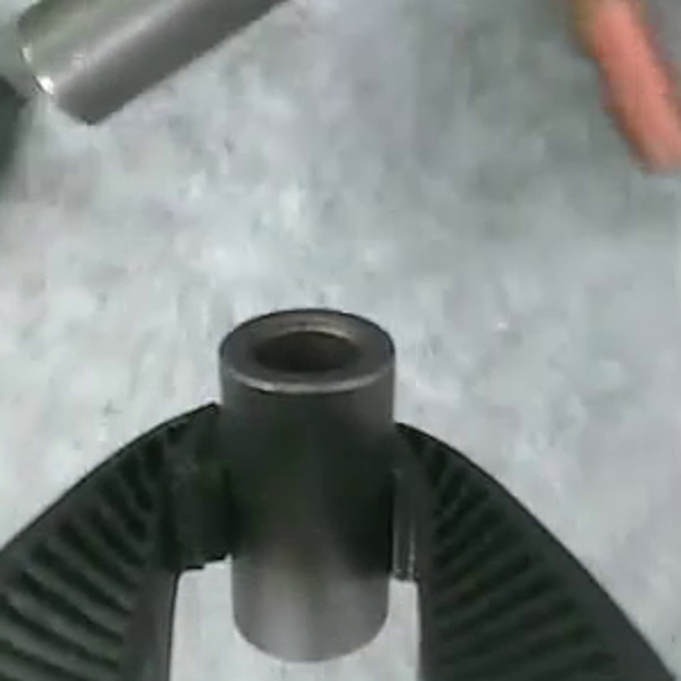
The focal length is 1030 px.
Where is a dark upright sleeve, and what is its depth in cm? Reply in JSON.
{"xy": [309, 398], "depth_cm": 11.1}
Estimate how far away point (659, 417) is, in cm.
17.2
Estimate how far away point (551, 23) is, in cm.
14.8
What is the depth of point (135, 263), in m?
0.164
